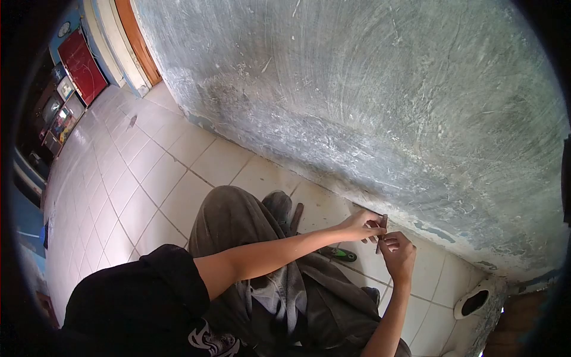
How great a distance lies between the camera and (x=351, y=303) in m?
0.317

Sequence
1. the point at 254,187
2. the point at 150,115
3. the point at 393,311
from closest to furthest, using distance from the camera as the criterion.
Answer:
1. the point at 393,311
2. the point at 254,187
3. the point at 150,115

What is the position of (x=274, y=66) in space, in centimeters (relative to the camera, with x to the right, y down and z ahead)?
(-3.9, -21.6, 29.8)

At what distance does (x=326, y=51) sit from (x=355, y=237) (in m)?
0.335

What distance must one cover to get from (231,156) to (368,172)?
48.9 centimetres

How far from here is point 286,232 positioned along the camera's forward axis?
456mm

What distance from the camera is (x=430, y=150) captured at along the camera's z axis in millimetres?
257

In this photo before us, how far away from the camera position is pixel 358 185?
483 mm

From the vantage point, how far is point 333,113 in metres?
0.327

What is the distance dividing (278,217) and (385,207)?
30.8cm

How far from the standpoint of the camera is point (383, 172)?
1.243ft

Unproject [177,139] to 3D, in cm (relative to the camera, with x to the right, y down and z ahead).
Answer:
(-55.9, -19.8, 72.5)

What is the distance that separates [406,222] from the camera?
490mm

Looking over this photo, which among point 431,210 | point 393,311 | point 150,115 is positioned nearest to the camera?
point 393,311

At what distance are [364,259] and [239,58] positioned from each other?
2.007ft

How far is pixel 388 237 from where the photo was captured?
35.9 cm

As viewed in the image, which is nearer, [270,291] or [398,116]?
[398,116]

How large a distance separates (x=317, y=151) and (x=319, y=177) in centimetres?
12.7

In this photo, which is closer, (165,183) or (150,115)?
(165,183)

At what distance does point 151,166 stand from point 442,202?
3.539 feet

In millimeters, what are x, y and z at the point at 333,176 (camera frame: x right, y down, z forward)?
(107, -14, 511)

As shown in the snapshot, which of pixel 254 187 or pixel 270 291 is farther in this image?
pixel 254 187

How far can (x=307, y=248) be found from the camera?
31.8 centimetres
